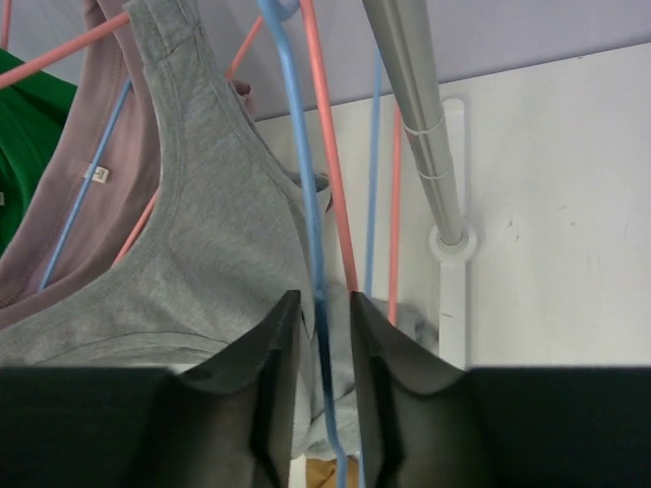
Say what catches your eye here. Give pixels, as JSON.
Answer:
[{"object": "blue hanger", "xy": [304, 153]}]

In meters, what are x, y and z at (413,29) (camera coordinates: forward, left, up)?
(0.135, -0.029, 0.075)

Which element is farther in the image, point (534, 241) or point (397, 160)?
point (397, 160)

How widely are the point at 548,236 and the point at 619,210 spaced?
0.079 metres

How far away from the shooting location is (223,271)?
298 mm

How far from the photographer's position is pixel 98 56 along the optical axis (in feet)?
0.881

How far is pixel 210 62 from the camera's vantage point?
23.5 centimetres

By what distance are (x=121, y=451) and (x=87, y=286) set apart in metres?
0.234

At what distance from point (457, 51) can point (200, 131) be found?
36.9 cm

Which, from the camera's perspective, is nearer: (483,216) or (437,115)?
(437,115)

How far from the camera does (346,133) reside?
22.28 inches

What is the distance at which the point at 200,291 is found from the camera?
28.6 cm

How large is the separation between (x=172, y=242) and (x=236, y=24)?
0.289 m

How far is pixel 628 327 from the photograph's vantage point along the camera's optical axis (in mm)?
421

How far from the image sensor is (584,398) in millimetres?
32

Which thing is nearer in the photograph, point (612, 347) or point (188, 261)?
point (188, 261)

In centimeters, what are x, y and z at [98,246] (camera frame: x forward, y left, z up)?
(29.9, 17.5, 0.1)

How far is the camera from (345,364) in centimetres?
45.4
